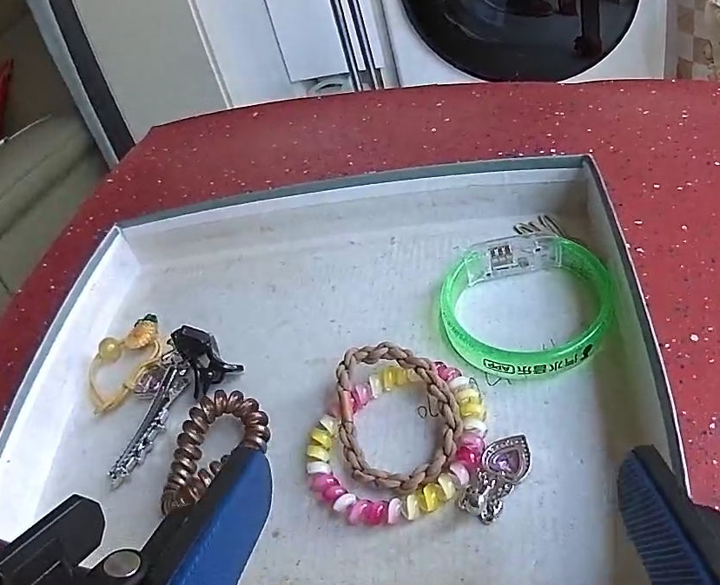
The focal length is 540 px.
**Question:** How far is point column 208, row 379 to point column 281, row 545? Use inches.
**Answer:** It's about 3.4 inches.

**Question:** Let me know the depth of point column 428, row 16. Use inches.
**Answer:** Looks like 40.9 inches.

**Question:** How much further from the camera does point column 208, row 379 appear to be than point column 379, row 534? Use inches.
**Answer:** Just about 2.4 inches.

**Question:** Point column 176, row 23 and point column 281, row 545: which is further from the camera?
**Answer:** The farther one is point column 176, row 23.

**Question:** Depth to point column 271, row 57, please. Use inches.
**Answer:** I'd estimate 45.3 inches.

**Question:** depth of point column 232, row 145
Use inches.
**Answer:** Maybe 17.6 inches.

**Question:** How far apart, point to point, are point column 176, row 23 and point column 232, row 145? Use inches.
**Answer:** That's roughly 23.4 inches.

